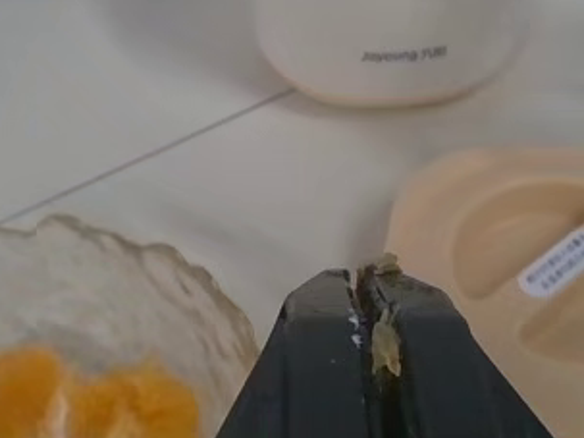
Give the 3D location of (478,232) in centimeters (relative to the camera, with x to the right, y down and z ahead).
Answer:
(7.2, 0.5, 29.4)

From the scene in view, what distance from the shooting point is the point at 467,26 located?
1.103 feet

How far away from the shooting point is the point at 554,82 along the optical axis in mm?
377

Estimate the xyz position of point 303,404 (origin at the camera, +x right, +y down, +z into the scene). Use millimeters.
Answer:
(1, 16, 66)

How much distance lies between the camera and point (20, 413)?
0.783 ft

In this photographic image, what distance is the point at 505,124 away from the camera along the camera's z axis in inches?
14.08

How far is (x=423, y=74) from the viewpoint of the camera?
1.130 feet

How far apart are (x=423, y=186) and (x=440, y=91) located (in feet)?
0.219

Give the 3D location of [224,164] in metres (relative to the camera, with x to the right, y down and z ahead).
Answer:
(-0.031, -0.025, 0.348)

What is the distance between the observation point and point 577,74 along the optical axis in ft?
1.245

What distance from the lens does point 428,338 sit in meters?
0.075

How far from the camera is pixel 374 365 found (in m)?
0.077

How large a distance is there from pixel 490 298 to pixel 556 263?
3.0cm

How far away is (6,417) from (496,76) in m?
0.276

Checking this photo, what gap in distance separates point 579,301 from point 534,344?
0.026m

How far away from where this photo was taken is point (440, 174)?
311 millimetres

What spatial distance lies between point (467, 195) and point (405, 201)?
0.081 ft

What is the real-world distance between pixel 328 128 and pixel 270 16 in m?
0.058
